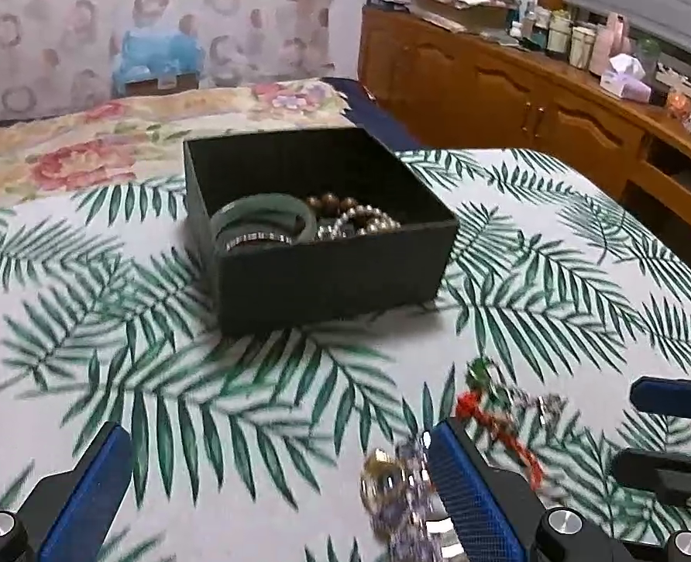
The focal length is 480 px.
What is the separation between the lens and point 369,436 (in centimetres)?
20.5

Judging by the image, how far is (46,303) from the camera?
0.235 metres

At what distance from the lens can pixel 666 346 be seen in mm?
282

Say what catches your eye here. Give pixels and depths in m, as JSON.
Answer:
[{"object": "low wooden cabinet", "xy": [516, 101], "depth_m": 1.452}, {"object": "floral quilt", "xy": [97, 147], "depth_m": 1.035}]

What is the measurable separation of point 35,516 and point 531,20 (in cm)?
207.3

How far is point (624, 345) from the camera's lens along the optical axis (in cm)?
27.7

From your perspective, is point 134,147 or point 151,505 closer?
point 151,505

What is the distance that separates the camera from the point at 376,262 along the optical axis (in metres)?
0.239

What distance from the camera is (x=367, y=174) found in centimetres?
32.8

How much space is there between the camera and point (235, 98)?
132.9cm

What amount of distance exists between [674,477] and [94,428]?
0.798ft

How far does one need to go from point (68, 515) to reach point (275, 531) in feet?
0.371

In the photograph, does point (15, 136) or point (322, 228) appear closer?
point (322, 228)

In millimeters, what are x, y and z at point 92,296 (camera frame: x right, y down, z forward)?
(-144, 8, 246)

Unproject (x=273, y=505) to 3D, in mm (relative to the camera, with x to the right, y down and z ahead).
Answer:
(-27, 89, 174)

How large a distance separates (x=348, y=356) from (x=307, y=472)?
7.0 centimetres

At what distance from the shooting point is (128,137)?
1093 mm

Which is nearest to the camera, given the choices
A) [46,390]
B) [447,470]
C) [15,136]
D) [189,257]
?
[447,470]
